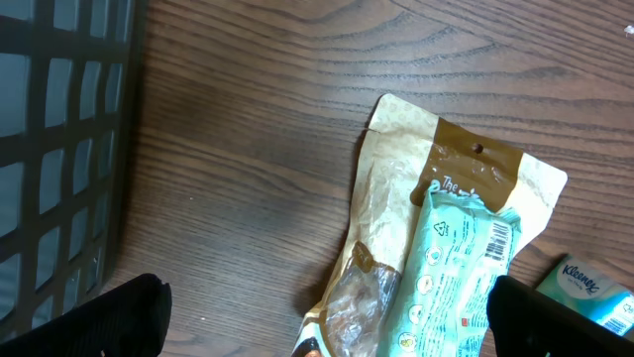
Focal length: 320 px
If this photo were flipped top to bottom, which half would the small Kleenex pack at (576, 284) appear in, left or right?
right
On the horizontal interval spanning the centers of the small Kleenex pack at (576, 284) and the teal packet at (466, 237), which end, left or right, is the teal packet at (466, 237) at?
left
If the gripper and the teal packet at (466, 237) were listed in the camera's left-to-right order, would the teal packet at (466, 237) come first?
no
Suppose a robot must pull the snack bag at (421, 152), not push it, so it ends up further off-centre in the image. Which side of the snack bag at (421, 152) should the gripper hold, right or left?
right
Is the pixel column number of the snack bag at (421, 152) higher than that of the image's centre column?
yes
